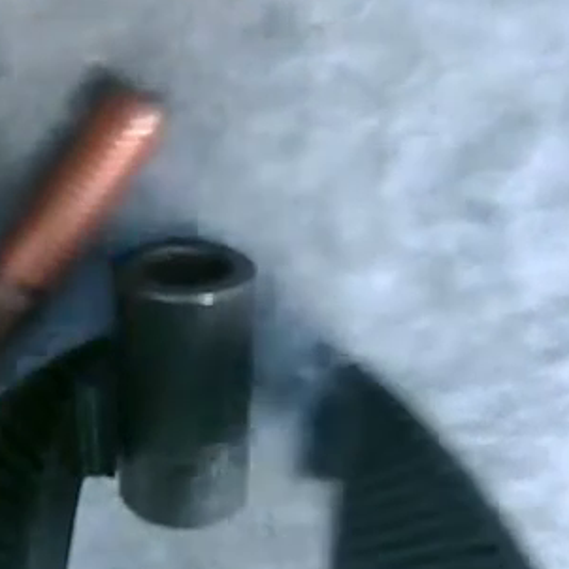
The upright black sleeve lies at roughly 4.1 in from the camera.
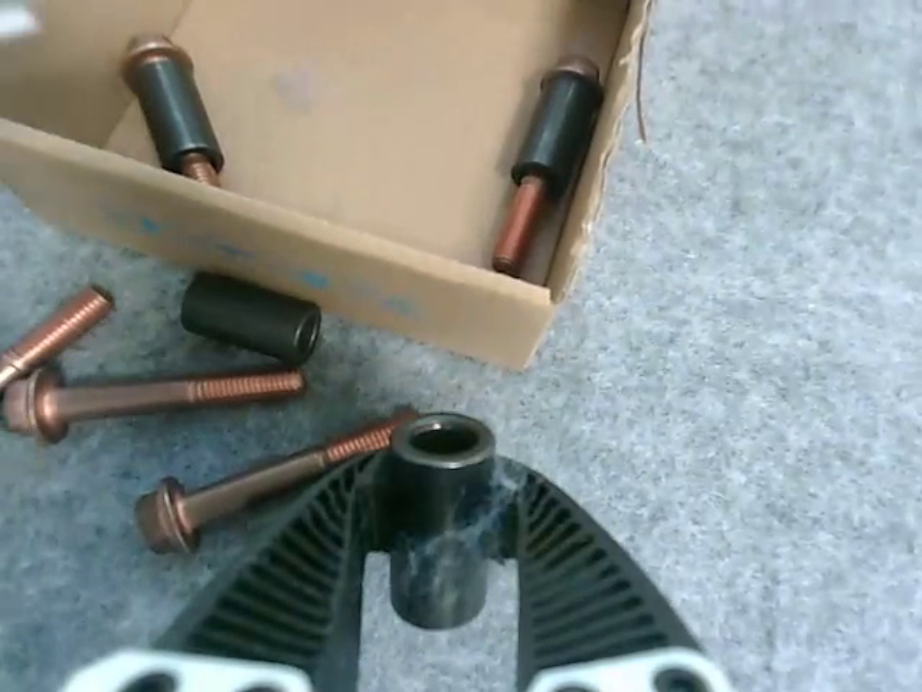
The glossy black cylindrical sleeve located at (435, 535) lies at roughly 4.3 in from the camera.
